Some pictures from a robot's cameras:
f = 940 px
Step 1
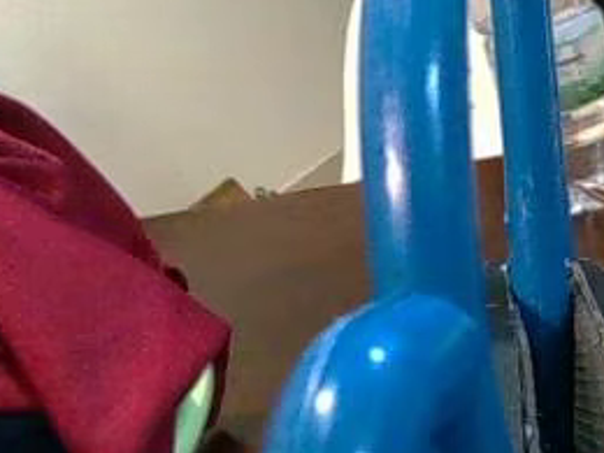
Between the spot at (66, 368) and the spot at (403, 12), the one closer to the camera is the spot at (403, 12).
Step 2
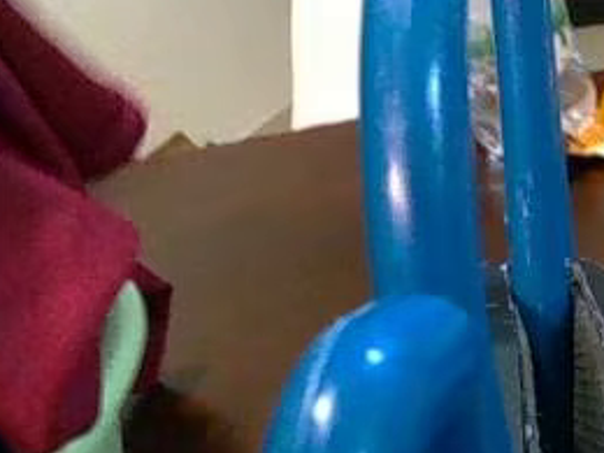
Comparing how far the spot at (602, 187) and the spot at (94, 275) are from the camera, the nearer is the spot at (94, 275).
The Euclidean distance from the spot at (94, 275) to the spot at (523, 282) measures 180 mm.
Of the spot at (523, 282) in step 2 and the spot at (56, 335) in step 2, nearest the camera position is the spot at (523, 282) in step 2.
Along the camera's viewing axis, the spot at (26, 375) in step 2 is 241 mm out.
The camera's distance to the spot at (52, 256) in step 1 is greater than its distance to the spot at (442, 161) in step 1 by 215 mm.
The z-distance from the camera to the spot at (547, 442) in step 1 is 91 mm.
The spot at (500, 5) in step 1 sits 105 mm from the camera.
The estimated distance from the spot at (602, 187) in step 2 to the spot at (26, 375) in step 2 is 372 mm.
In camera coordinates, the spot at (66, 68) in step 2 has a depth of 307 mm.
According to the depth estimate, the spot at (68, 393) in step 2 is 245 mm from the camera.
